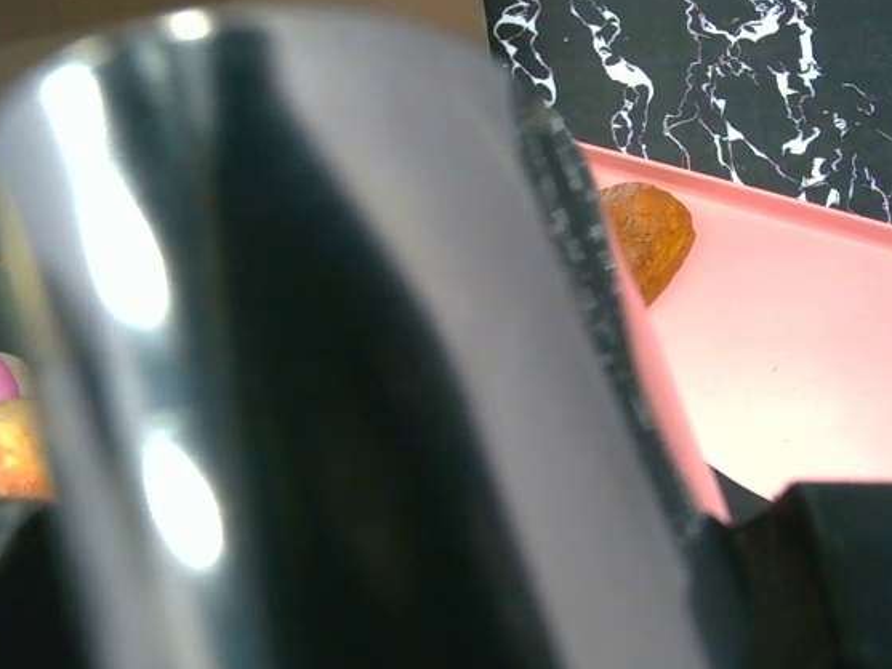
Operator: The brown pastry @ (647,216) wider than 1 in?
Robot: yes
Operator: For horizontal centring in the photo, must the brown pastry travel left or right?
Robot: left
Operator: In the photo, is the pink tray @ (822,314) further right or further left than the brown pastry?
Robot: right
